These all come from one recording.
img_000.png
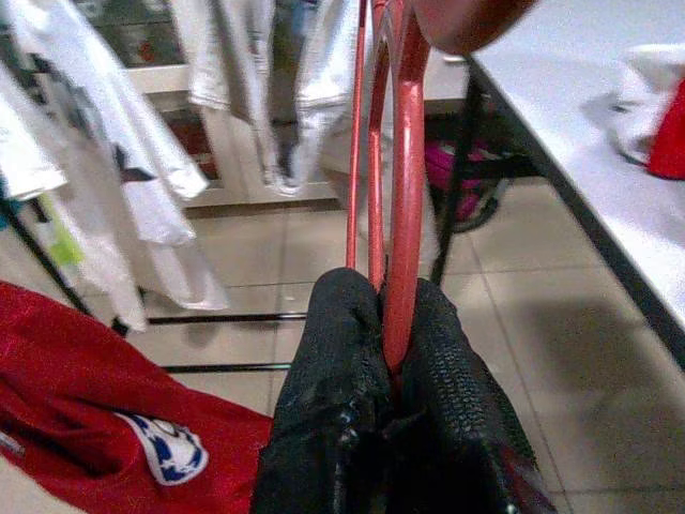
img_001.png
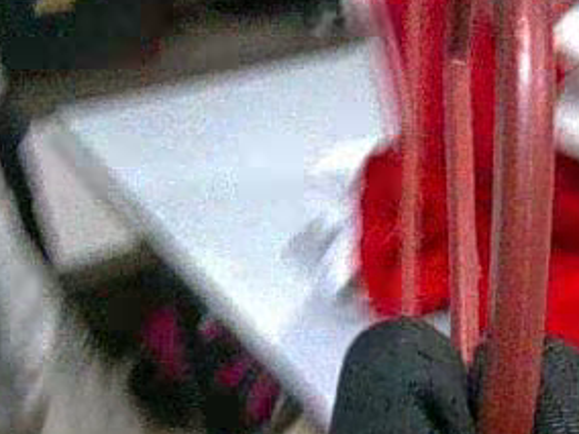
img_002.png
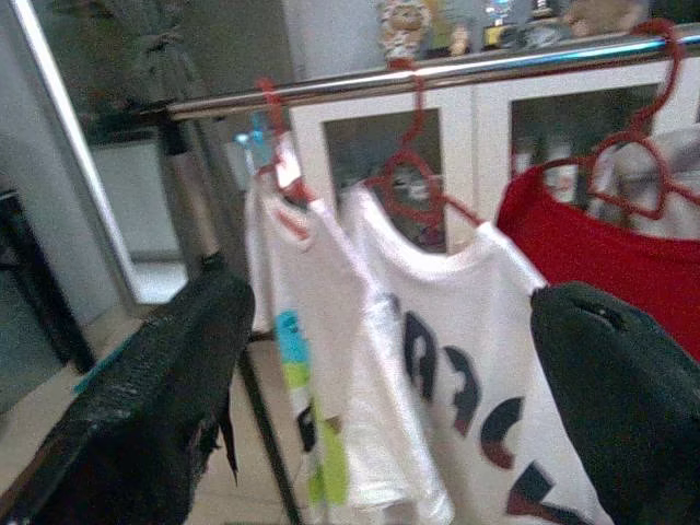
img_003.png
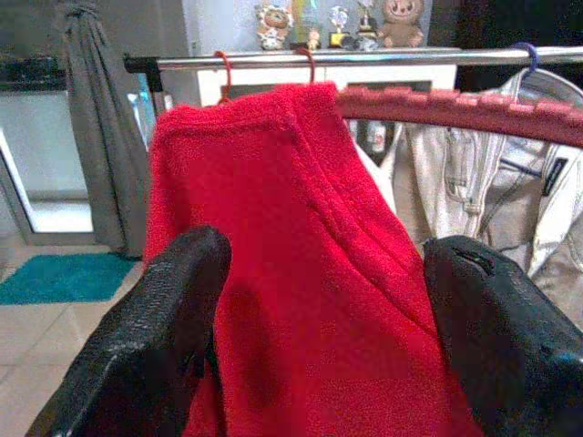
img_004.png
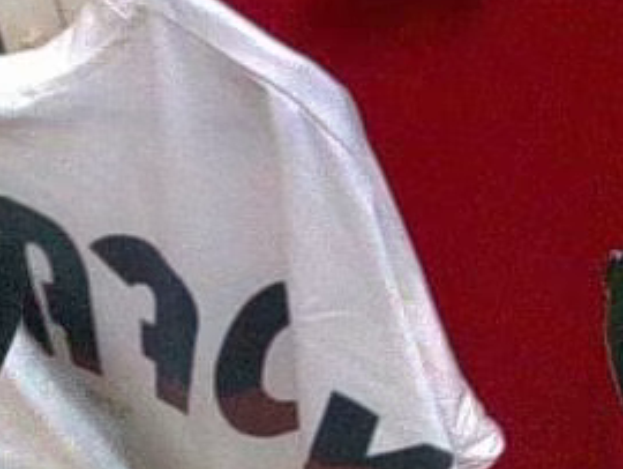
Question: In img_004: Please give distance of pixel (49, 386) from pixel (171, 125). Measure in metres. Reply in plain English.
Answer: 0.106 meters or so.

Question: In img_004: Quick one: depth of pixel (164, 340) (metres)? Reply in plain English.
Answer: Estimated at 0.438 meters.

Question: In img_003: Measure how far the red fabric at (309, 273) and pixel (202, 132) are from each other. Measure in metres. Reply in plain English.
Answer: roughly 0.054 meters

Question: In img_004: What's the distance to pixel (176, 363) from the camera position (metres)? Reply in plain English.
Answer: It's about 0.444 meters away.

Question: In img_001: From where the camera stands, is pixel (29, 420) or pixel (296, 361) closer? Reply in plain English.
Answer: Pixel (296, 361), by the look of it.

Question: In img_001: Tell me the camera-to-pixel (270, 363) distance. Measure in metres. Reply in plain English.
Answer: It's roughly 0.360 meters from the lens.

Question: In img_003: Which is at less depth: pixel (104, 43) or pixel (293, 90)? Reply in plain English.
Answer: Pixel (293, 90) is in front.

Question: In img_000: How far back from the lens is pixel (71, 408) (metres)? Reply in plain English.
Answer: Depth: 0.292 meters.

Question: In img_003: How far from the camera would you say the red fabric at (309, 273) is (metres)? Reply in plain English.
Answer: The camera is 0.108 meters from the red fabric at (309, 273).

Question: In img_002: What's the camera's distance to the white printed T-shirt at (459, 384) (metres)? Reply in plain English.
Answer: Depth: 0.445 meters.

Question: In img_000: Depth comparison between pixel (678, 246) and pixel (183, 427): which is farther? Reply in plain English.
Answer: Pixel (183, 427) is deeper.

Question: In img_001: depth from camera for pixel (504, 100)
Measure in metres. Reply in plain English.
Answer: About 0.064 meters.

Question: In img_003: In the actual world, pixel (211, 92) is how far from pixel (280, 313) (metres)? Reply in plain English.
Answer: About 1.081 meters, straight-line.

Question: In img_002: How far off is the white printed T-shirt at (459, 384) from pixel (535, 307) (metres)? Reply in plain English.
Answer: I'd say 0.367 meters.

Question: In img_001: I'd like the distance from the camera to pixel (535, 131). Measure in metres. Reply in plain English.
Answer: 0.062 meters or so.

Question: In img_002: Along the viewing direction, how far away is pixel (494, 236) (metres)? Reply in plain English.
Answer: Maybe 0.345 meters.

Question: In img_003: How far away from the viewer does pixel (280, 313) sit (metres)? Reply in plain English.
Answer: Depth: 0.120 meters.

